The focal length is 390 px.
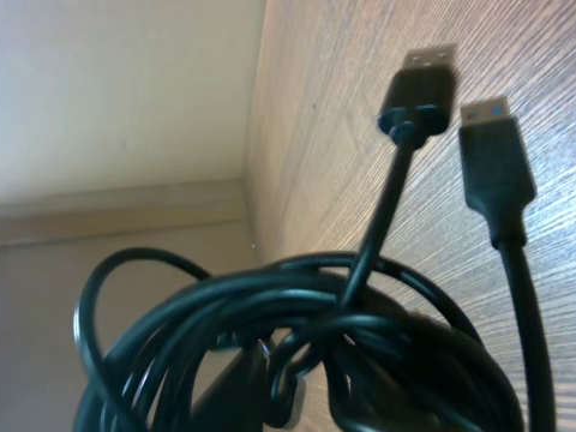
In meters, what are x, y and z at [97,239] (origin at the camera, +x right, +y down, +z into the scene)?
(-0.422, 0.052, 0.895)

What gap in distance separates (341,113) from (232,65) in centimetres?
36.6

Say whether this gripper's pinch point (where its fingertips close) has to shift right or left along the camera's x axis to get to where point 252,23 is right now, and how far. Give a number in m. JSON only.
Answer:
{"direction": "left", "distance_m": 0.058}

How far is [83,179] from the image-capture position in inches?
33.60

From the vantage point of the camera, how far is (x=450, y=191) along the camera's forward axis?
0.707ft

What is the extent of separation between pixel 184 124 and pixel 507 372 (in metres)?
0.69

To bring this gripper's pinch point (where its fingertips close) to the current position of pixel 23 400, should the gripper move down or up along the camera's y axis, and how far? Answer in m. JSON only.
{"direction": "down", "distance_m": 0.324}

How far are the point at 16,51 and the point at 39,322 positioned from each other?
1.793 ft

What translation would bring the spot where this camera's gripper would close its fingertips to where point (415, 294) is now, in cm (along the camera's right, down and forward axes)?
(8.3, 2.0, 17.2)

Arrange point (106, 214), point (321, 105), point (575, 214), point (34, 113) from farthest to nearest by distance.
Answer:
point (106, 214)
point (34, 113)
point (321, 105)
point (575, 214)

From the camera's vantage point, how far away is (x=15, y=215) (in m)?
0.89

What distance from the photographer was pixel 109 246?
2.930ft

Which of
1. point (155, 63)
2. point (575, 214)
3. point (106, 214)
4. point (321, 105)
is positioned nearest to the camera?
point (575, 214)

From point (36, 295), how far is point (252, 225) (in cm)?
47.5

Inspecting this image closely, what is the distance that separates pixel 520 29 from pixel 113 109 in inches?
26.35

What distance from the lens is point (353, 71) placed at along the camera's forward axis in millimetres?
313

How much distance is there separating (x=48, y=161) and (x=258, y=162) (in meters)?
0.41

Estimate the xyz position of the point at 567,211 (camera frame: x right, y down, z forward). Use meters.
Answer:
(0.112, -0.002, 0.148)

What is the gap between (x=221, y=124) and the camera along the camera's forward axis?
30.54 inches

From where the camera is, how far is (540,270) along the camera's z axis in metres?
0.16

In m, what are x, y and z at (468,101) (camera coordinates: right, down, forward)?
(0.093, -0.059, 0.192)

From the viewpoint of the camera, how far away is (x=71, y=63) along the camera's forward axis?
587 millimetres

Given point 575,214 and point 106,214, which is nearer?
point 575,214

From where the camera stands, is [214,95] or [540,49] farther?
[214,95]

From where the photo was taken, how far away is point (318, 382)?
544 millimetres

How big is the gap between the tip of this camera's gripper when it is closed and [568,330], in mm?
126

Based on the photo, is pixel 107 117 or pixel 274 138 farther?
pixel 107 117
